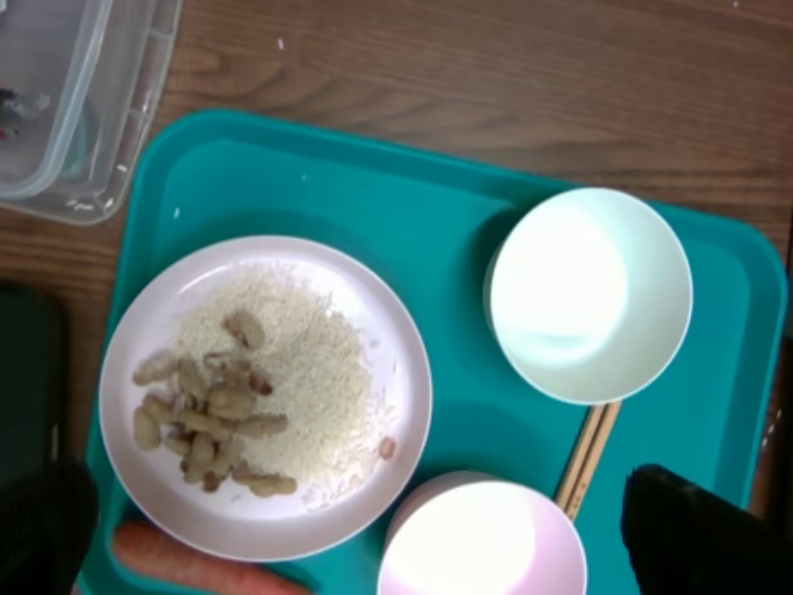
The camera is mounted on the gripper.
Prompt: teleop here, will the white plate seen at x=244, y=527 fit between the pads at 40 cm open?
A) No
B) Yes
Response: B

Prompt: What's the camera's distance to the carrot seen at x=149, y=551?
A) 49.0 cm
B) 30.5 cm
Response: B

Prompt: Tell me the distance between the camera and the teal tray seen at x=244, y=174.
A) 18.4 cm
B) 32.5 cm
Response: B

